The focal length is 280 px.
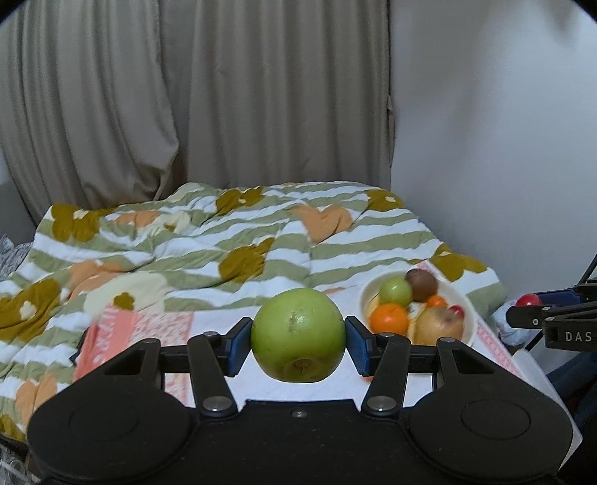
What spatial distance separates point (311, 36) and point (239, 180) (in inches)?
33.85

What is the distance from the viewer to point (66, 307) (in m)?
0.636

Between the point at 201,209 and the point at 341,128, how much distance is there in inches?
34.26

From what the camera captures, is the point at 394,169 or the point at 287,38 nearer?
the point at 287,38

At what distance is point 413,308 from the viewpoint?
43.4 cm

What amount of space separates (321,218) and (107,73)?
1194mm

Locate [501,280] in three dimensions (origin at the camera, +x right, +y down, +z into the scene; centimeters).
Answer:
(73.0, 7.1, 81.2)

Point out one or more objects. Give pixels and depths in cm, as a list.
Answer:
- bowl (471, 320): 37.3 cm
- large green apple (298, 335): 12.4 cm

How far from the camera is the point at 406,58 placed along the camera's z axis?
990 millimetres

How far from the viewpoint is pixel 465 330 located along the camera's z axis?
1.220ft

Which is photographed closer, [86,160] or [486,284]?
[486,284]

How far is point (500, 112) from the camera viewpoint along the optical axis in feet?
2.105

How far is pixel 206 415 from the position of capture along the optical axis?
0.188 ft

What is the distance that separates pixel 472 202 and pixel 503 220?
0.169 m

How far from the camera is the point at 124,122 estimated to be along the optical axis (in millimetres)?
964

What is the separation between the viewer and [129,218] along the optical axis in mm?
964

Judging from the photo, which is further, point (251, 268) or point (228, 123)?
point (228, 123)

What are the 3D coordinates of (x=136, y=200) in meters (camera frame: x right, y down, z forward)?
(-0.827, -0.308, 1.220)
